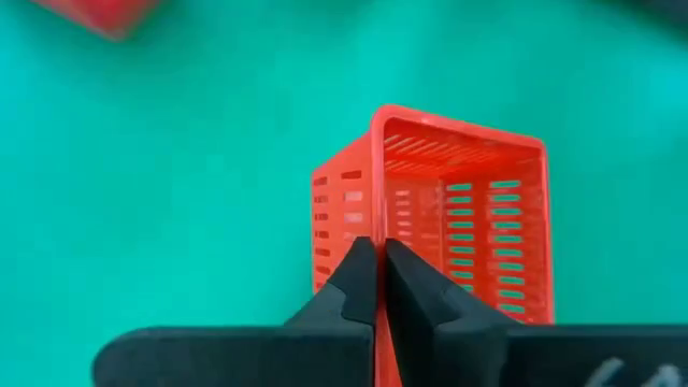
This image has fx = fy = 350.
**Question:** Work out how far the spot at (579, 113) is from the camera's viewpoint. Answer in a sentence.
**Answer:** In camera coordinates, the spot at (579, 113) has a depth of 29.6 cm.

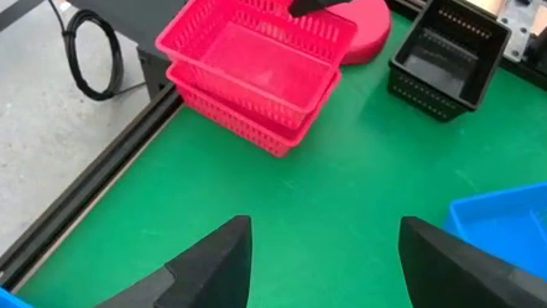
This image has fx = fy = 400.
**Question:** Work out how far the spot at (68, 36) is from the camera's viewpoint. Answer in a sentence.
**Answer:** In camera coordinates, the spot at (68, 36) has a depth of 115.6 cm.

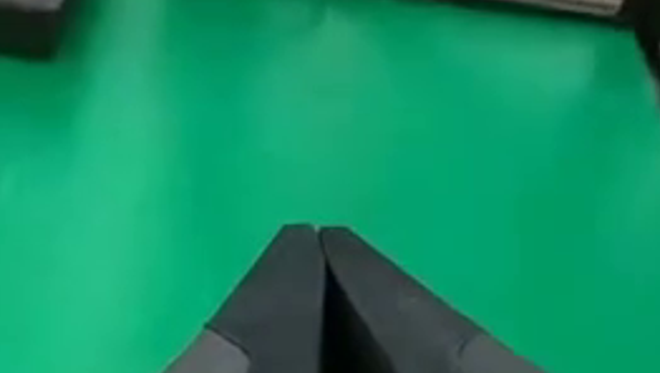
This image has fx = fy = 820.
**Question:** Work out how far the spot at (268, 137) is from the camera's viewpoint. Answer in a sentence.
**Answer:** In camera coordinates, the spot at (268, 137) has a depth of 55.0 cm.

